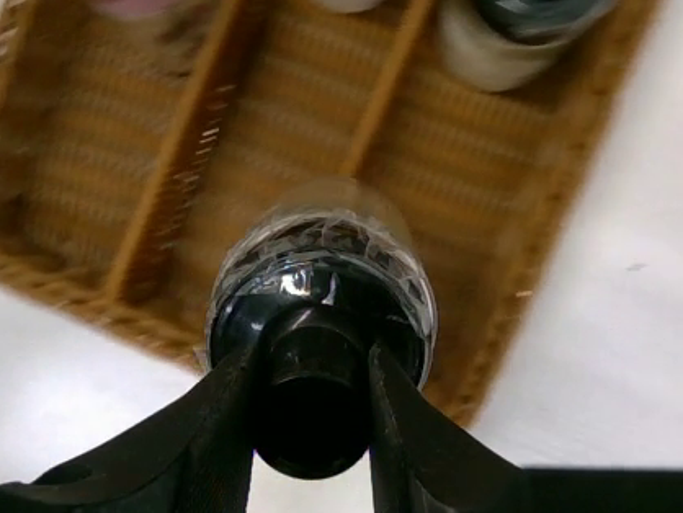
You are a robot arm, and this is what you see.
Operator: What is the direct line distance between the point at <468, 319> and the point at <322, 105>? Answer in millimeters. Digits only.
Robot: 145
Operator: Is it the point at <592, 105> or the point at <520, 399> that's closer to the camera?
Robot: point at <592, 105>
Operator: Tell me the distance between the camera and the point at <538, 316>. Answer in millimeters. Digits only.
Robot: 372
Operator: i need the depth for the point at <98, 216>
Answer in millimeters. Digits only.
Robot: 370
Operator: How much distance separates the camera from the point at <120, 325>? Answer in millimeters. Digits only.
Robot: 320
